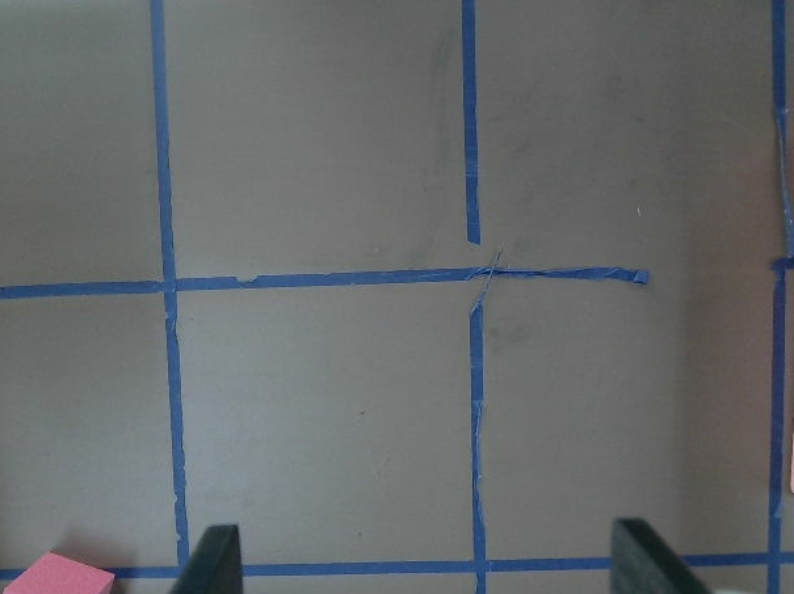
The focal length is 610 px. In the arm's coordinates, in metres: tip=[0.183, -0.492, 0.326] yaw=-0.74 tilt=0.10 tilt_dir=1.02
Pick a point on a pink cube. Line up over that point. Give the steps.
Pink cube: pixel (61, 593)
Going straight down, the gripper lands at: (404, 387)
Offset right in the picture ≈ -0.264 m
Offset up in the picture ≈ -0.148 m
Picture right, in the arm's axes = (cos(yaw), sin(yaw)) = (cos(-0.74), sin(-0.74)) = (0.738, -0.674)
Picture up, in the arm's axes = (-sin(yaw), cos(yaw)) = (0.674, 0.738)
Move = offset right · picture right + offset up · picture up = -0.264 · (0.738, -0.674) + (-0.148) · (0.674, 0.738) = (-0.295, 0.069) m
New position = tip + move = (0.183, -0.492) + (-0.295, 0.069) = (-0.112, -0.423) m
Length of the move = √((-0.295)² + 0.069²) = 0.303 m
Lined up before moving (within 0.02 m)? 0.303 ≥ 0.02, so no
